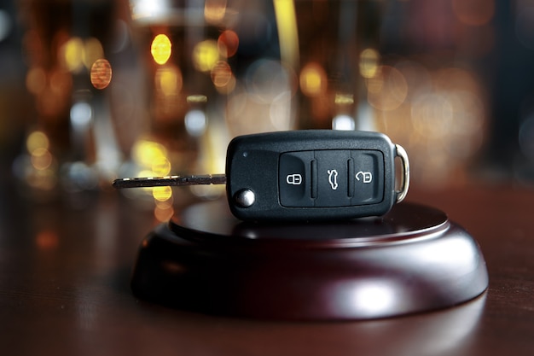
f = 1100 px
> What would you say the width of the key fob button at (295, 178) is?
0.013 m
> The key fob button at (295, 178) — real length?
0.022 m
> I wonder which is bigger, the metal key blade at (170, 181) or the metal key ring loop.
The metal key blade
